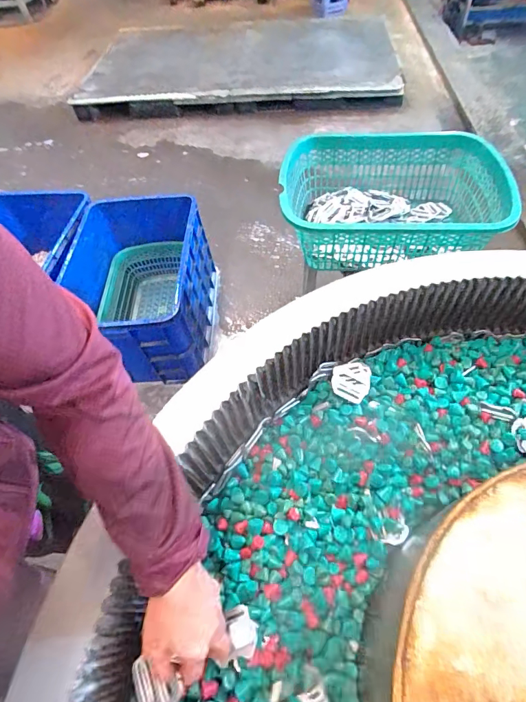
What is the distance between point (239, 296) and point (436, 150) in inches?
39.59

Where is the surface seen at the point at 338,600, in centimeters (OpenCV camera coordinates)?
(9.6, 30.9, 49.5)

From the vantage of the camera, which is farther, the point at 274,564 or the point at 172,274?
the point at 172,274

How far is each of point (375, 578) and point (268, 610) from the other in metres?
0.145

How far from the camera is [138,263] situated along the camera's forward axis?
66.73 inches

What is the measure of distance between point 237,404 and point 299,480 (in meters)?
0.140

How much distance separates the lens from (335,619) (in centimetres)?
48.6

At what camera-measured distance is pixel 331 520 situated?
0.527 m

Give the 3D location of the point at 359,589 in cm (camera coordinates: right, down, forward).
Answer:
(12.5, 30.2, 50.4)

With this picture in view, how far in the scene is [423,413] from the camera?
570 millimetres

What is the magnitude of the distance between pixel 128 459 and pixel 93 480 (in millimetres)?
40

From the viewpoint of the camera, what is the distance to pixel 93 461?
1.107ft

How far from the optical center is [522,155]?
6.116ft

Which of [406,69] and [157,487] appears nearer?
[157,487]

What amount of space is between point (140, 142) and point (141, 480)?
2557 millimetres

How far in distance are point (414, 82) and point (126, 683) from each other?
2.872m

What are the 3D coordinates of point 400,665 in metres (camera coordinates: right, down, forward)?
(0.116, 0.260, 0.331)

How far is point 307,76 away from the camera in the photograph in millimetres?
2254

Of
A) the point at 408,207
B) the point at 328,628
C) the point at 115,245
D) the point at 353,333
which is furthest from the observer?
the point at 115,245

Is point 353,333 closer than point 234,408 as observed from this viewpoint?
No

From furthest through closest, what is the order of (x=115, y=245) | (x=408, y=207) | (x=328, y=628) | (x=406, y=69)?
1. (x=406, y=69)
2. (x=115, y=245)
3. (x=408, y=207)
4. (x=328, y=628)

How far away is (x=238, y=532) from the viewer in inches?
20.47

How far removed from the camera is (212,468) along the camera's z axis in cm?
54.6
